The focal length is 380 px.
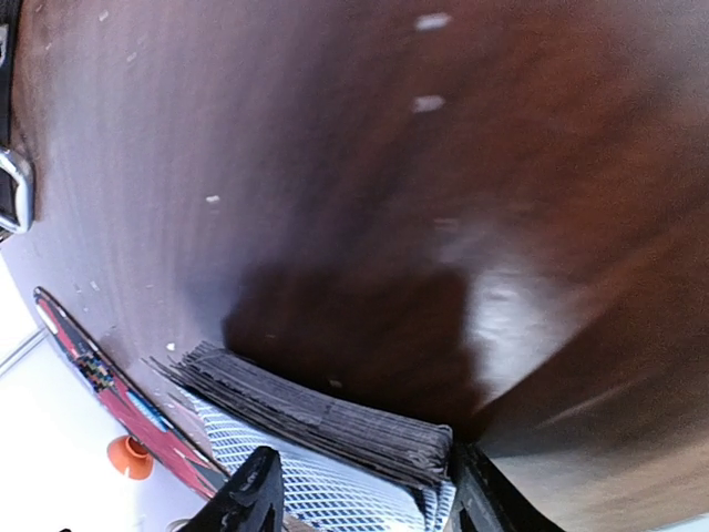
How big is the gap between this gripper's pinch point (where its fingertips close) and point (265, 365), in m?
0.045

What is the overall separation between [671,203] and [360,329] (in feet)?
0.217

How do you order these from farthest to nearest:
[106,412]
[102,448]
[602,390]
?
[106,412] > [102,448] > [602,390]

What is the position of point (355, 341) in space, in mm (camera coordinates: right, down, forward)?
(-1, 19, 87)

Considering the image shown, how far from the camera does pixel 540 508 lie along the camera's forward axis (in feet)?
0.308

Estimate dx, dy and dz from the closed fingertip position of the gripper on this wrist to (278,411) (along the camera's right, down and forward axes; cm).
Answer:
(-2.4, -1.3, 0.6)

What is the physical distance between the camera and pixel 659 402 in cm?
5.6

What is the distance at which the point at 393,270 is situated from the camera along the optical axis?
0.070m

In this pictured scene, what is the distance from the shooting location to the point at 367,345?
0.086m

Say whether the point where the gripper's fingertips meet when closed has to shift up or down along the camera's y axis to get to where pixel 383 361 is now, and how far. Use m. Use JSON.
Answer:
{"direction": "up", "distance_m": 0.031}

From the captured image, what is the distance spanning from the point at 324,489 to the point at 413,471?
1.22 inches

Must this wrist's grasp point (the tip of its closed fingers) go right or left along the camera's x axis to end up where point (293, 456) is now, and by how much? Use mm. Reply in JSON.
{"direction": "left", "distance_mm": 20}

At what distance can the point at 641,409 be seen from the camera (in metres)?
0.058

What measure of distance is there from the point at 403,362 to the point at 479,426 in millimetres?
26

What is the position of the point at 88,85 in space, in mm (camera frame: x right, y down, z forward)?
(-83, -54, 85)

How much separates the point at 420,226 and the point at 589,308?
0.106ft

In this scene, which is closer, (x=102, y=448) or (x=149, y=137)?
(x=149, y=137)

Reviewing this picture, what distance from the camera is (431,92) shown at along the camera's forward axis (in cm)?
4.9

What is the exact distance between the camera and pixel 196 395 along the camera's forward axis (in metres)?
0.105

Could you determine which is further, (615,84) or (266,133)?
(266,133)

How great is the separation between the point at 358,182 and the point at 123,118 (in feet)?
0.240

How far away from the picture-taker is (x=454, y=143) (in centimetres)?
5.2

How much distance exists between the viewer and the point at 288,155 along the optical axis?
67mm

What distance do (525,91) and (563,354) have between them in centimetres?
4.7

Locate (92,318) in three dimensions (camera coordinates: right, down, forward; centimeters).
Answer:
(-18.9, 4.0, 21.9)

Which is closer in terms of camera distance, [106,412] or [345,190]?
[345,190]

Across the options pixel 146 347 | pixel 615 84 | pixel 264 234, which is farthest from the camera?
pixel 146 347
